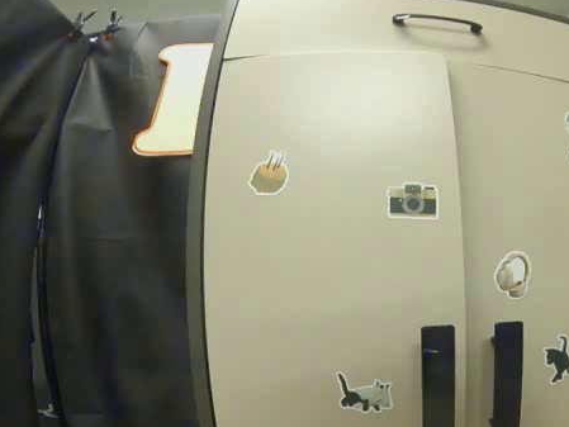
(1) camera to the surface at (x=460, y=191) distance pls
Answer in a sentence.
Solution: It's roughly 37.2 cm from the lens.
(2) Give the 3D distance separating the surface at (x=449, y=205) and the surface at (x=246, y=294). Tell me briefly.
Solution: Estimated: 20.7 cm.
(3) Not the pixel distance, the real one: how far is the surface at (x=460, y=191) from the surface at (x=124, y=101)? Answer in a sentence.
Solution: They're about 71.5 cm apart.
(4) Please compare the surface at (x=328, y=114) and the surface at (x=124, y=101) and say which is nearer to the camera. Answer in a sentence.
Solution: The surface at (x=328, y=114) is closer to the camera.
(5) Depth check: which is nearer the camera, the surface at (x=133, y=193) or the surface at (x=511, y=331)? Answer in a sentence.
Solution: That would be the surface at (x=511, y=331).
